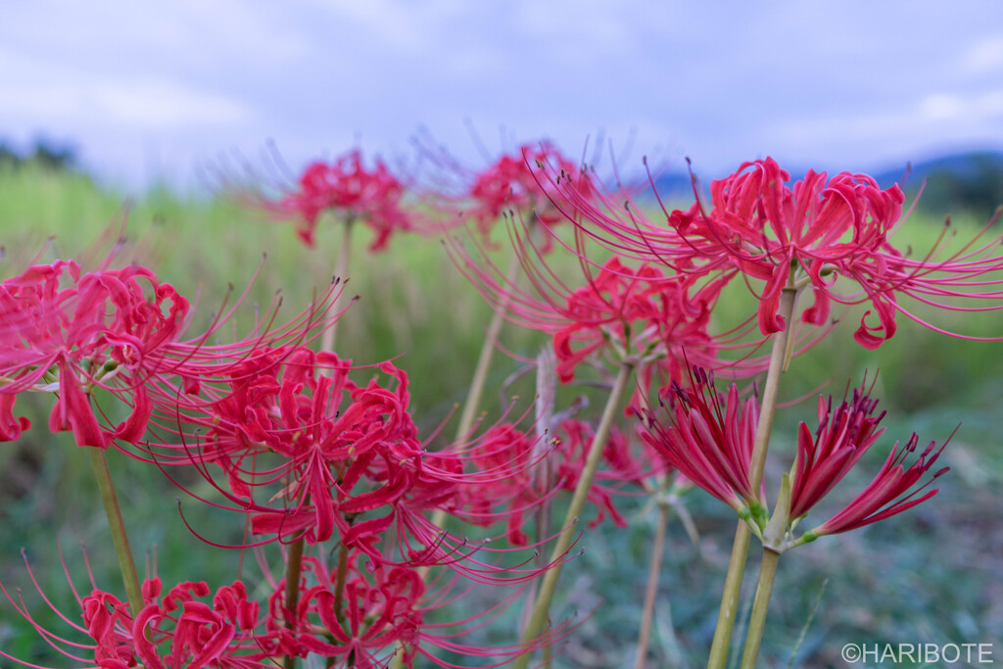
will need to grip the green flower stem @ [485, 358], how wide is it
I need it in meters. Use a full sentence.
The width of the green flower stem @ [485, 358] is 0.010 m.

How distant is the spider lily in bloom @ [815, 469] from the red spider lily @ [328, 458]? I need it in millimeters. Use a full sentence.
The spider lily in bloom @ [815, 469] lies at a distance from the red spider lily @ [328, 458] of about 208 mm.

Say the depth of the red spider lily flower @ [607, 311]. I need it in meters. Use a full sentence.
The red spider lily flower @ [607, 311] is at a depth of 0.532 m.

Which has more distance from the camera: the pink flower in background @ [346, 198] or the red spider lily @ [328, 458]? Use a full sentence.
Comparing the red spider lily @ [328, 458] with the pink flower in background @ [346, 198], the object at greater depth is the pink flower in background.

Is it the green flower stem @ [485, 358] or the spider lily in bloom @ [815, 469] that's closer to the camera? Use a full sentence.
Comparing the green flower stem @ [485, 358] and the spider lily in bloom @ [815, 469], the smaller distance from the camera belongs to the spider lily in bloom.

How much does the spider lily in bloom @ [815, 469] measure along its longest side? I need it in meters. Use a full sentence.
The longest measurement of the spider lily in bloom @ [815, 469] is around 0.129 m.

